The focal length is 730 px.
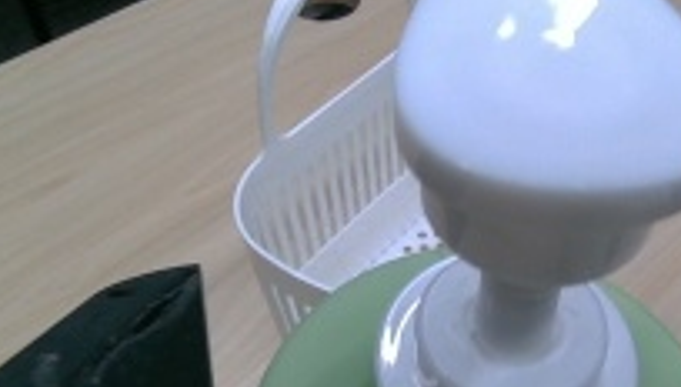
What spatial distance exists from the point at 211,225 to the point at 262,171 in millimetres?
126

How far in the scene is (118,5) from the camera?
1663 mm

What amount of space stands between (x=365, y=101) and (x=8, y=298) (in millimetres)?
198

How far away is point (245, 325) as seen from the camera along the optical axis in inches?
13.71

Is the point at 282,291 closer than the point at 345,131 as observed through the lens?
Yes

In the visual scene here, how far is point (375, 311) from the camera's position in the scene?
131mm

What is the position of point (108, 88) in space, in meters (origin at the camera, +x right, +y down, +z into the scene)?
(-0.136, -0.062, 0.474)

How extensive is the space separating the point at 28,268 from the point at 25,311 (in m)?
0.03

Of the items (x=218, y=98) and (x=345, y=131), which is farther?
(x=218, y=98)

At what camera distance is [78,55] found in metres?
0.50

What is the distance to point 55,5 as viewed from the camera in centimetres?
167.5

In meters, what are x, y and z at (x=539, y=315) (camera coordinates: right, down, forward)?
(0.022, 0.014, 0.079)

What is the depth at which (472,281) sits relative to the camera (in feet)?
0.30

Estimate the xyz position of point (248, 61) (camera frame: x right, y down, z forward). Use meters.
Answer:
(-0.055, -0.082, 0.482)

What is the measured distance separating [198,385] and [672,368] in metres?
0.08

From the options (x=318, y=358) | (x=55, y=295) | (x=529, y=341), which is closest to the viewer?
(x=529, y=341)

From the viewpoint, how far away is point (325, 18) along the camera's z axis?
51.1 cm

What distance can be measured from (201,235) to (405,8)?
0.739ft

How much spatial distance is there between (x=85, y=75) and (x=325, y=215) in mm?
228

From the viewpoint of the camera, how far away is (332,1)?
1.722 feet

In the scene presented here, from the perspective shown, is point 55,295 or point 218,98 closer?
point 55,295

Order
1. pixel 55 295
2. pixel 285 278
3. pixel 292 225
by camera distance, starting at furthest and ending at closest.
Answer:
1. pixel 55 295
2. pixel 292 225
3. pixel 285 278

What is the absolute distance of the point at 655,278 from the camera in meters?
0.34
